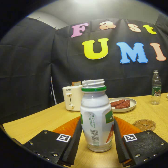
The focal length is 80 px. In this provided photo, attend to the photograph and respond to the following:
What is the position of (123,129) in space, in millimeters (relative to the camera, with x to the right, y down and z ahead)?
(50, 71, 77)

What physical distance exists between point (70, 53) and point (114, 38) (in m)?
0.534

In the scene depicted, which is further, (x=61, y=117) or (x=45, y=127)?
(x=61, y=117)

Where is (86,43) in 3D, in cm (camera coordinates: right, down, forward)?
(-0.2, -52.1, 75.2)

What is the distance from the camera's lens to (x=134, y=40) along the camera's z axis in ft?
1.799

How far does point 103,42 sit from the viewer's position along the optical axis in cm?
68.2

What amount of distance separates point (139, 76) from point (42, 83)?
104.9cm

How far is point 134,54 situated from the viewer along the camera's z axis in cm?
57.6

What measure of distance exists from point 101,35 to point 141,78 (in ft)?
2.279

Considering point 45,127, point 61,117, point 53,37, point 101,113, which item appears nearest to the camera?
point 101,113

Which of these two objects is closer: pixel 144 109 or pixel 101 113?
pixel 101 113

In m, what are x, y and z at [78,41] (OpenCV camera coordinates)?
(-0.091, -0.577, 0.780)

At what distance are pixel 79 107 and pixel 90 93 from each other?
33.1 cm

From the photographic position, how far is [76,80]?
2.674ft

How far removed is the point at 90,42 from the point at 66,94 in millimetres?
694

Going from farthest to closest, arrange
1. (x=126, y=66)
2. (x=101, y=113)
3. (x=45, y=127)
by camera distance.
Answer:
1. (x=126, y=66)
2. (x=45, y=127)
3. (x=101, y=113)

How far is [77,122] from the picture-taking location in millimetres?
110

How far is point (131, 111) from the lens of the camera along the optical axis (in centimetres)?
28.7

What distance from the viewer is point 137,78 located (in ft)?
1.920

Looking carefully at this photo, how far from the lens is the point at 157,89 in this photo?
0.265 metres

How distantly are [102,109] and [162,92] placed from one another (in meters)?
0.864

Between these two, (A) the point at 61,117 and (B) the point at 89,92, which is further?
(A) the point at 61,117

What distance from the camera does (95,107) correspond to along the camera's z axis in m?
0.095
